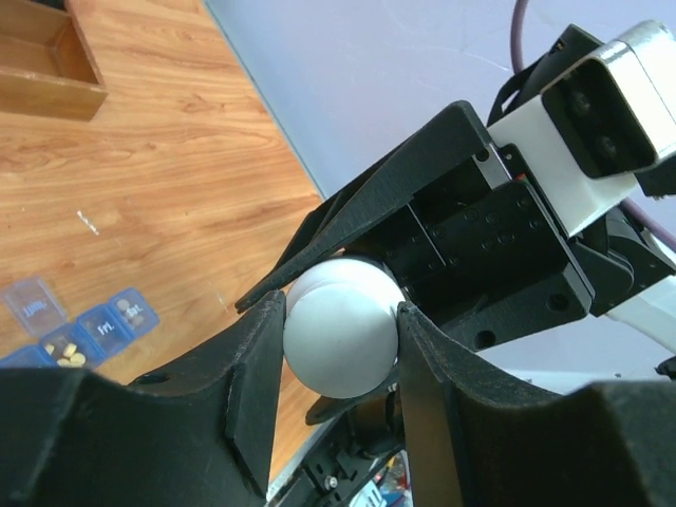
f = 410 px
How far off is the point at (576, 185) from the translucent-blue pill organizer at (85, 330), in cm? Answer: 33.2 centimetres
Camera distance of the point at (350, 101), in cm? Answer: 71.7 centimetres
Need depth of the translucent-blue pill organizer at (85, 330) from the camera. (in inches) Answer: 12.0 inches
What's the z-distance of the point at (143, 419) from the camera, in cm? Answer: 4.7 centimetres
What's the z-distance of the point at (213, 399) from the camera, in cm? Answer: 6.8 centimetres
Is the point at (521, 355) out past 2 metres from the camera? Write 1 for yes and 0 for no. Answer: 0
